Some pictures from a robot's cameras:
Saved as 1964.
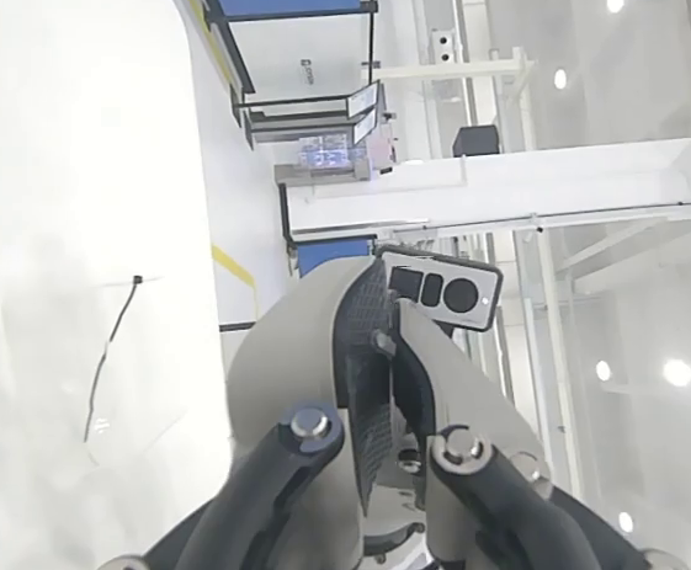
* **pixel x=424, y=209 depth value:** 128.1 inches
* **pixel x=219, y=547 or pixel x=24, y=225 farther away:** Pixel x=24, y=225
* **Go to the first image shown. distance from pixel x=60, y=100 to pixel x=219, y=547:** 14.0 inches
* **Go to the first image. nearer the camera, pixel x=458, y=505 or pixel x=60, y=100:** Pixel x=458, y=505
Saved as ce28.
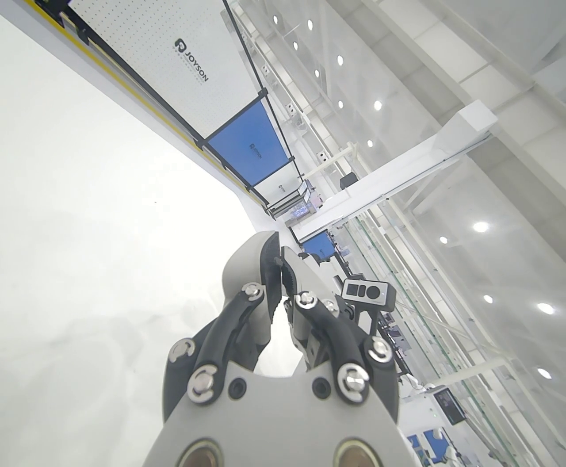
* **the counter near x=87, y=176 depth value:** 8.8 inches
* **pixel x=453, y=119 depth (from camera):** 80.7 inches
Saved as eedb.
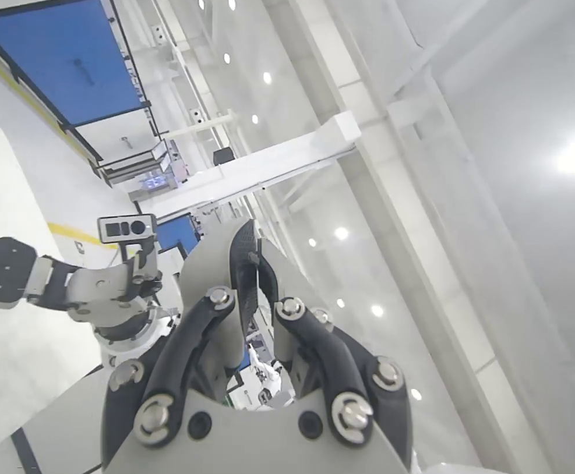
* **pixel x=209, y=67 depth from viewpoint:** 179.6 inches
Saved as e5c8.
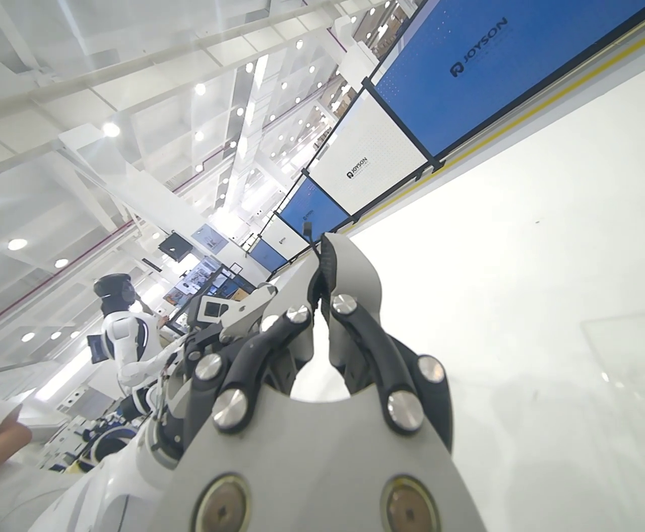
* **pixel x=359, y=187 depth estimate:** 110.9 inches
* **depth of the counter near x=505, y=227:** 10.9 inches
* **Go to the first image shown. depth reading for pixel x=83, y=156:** 15.0 inches
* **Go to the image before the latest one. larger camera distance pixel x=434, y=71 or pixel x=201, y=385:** Pixel x=434, y=71
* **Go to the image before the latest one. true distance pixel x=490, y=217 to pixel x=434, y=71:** 51.7 inches
